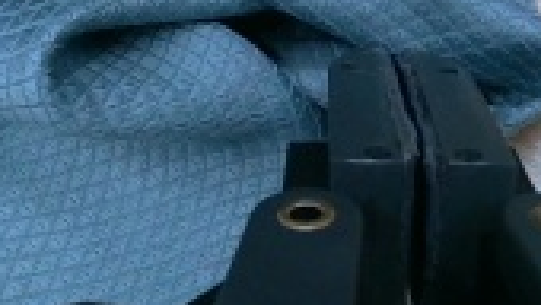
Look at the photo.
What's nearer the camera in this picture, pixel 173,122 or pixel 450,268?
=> pixel 450,268
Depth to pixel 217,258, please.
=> approx. 3.8 in
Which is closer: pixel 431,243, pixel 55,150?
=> pixel 431,243
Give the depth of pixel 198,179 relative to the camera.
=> approx. 3.9 in
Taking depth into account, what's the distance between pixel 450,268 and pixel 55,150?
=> approx. 2.3 in
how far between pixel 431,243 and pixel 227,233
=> approx. 1.2 in
